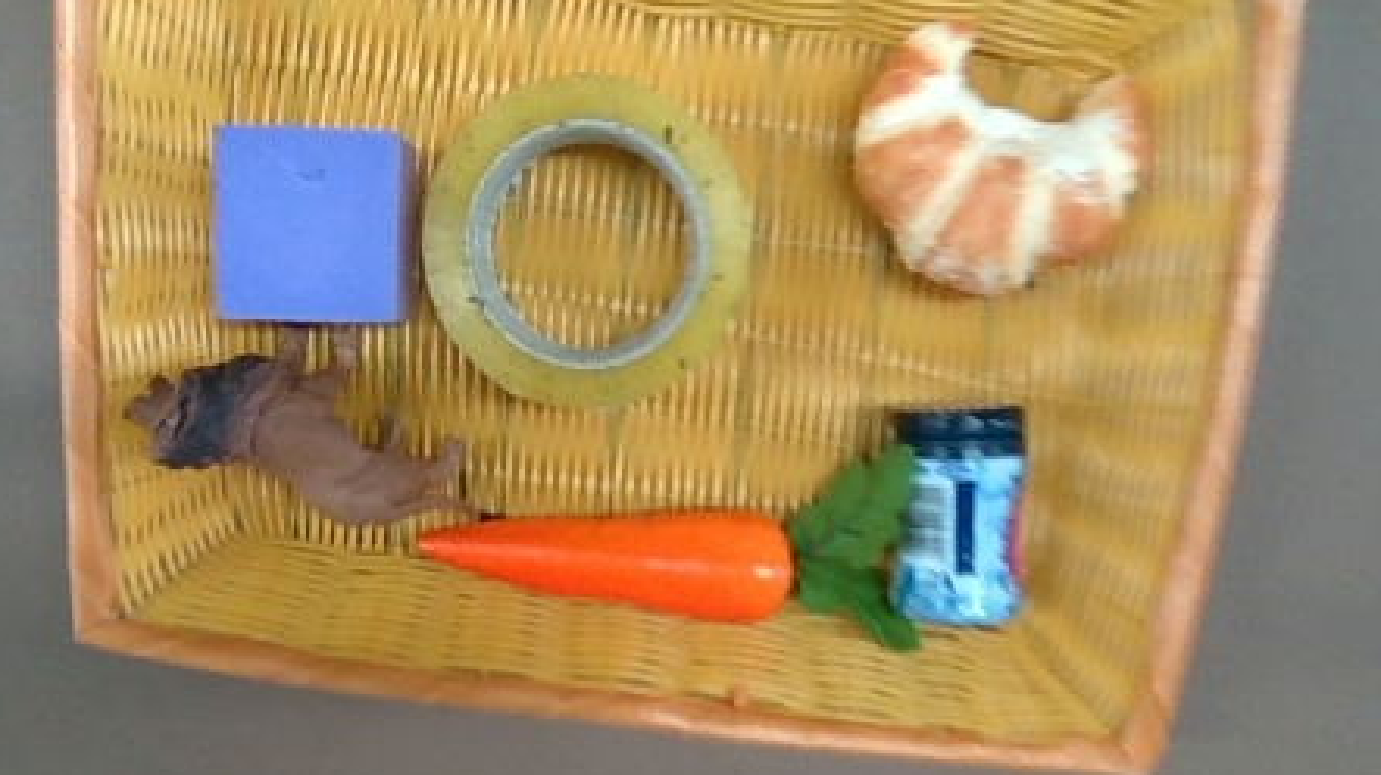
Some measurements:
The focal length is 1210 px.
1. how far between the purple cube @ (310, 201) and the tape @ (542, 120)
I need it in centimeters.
8.0 cm
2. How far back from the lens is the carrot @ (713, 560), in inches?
17.6 in
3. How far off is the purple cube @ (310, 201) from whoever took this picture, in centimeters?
39.4 cm
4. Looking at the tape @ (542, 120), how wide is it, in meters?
0.110 m
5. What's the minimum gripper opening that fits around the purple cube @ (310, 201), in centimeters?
6.5 cm
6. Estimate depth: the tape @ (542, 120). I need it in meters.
0.400 m
